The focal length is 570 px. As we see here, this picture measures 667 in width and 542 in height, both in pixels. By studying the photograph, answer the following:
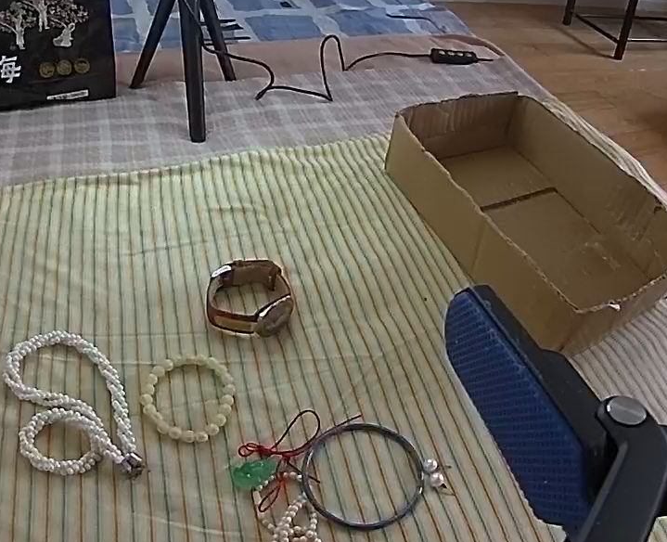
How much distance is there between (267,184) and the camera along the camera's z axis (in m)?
0.496

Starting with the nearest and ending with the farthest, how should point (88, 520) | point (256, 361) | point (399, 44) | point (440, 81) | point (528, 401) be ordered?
point (528, 401), point (88, 520), point (256, 361), point (440, 81), point (399, 44)

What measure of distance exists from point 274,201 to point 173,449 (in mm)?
238

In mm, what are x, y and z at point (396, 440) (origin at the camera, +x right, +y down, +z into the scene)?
(41, 104, 339)

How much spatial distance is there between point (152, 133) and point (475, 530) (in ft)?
1.501

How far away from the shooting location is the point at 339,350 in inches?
14.99

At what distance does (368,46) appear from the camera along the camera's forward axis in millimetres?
745

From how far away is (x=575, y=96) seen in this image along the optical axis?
148.4 cm

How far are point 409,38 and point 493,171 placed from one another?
0.345m

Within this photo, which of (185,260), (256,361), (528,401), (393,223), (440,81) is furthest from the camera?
(440,81)

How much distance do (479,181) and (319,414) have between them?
0.944 ft

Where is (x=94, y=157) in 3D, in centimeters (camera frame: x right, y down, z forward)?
(-22.1, -10.1, 49.0)

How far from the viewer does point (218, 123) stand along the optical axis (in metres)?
0.560

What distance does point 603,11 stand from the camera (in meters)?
2.086

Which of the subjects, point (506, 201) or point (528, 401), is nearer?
point (528, 401)

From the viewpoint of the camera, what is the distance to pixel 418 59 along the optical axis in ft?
2.410

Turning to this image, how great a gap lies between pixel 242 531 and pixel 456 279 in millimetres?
247

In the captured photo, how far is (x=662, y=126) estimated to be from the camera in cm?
143.7

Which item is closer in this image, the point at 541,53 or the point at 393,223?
the point at 393,223

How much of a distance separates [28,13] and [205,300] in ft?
1.192

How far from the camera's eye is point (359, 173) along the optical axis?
1.724ft

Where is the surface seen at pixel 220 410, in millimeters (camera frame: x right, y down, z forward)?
(-63, 85, 331)

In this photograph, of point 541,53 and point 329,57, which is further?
point 541,53
